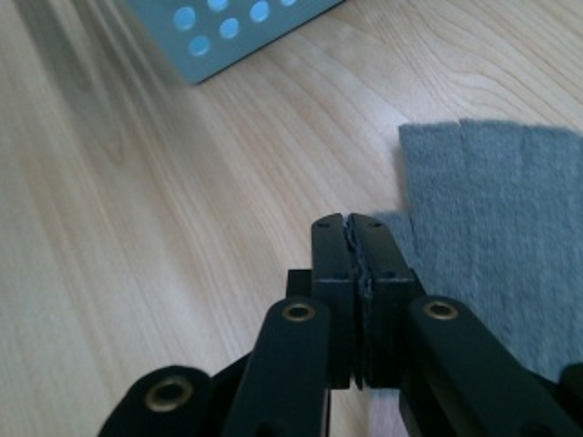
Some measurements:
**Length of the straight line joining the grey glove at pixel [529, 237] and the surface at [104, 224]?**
It's about 0.172 m.

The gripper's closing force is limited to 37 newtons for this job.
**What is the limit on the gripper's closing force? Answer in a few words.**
37 newtons

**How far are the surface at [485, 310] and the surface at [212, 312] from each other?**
It comes to 0.101 m.

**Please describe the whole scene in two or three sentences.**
A black gripper reaches over a light wood-grain surface, with its jaws close together at the edge of a grey knitted item that looks like a glove. Part of a blue object with round holes shows at the top of the photo. A soft shadow falls across the surface on the left.

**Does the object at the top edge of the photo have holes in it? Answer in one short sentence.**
Yes, it has several holes in it.

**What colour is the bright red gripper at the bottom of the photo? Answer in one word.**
Black

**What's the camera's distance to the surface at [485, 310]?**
About 0.131 m from the camera.

